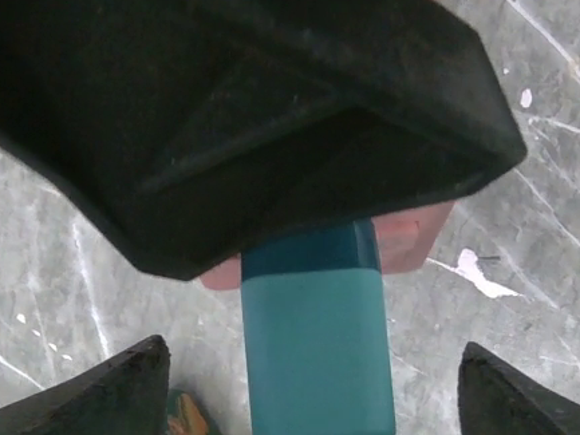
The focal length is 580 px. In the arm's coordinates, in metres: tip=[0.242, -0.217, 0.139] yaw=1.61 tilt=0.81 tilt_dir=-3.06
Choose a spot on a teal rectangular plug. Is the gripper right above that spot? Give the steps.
Teal rectangular plug: at (320, 387)
Where the gripper would land: (313, 351)
Gap right in the picture ≈ 0.005 m
Gap up in the picture ≈ 0.002 m
Picture right, in the arm's axes = (cos(yaw), sin(yaw)) = (cos(1.61), sin(1.61)) = (-0.039, 0.999)
Picture up, in the arm's axes = (-sin(yaw), cos(yaw)) = (-0.999, -0.039)
Move = gap right · picture right + gap up · picture up = 0.005 · (-0.039, 0.999) + 0.002 · (-0.999, -0.039) = (-0.002, 0.005) m
Goal = tip + move = (0.242, -0.217) + (-0.002, 0.005) = (0.240, -0.212) m
Length of the move = √((-0.002)² + 0.005²) = 0.005 m
Lined up (within 0.02 m)? 0.005 < 0.02, so yes
